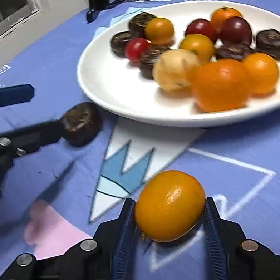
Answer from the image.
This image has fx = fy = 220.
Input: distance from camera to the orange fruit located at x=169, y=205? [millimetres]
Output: 103 millimetres.
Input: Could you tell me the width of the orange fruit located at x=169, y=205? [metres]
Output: 0.039 metres.
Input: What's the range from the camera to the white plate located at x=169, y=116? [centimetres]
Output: 14.0 centimetres.
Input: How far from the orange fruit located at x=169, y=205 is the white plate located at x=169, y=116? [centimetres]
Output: 6.0 centimetres.
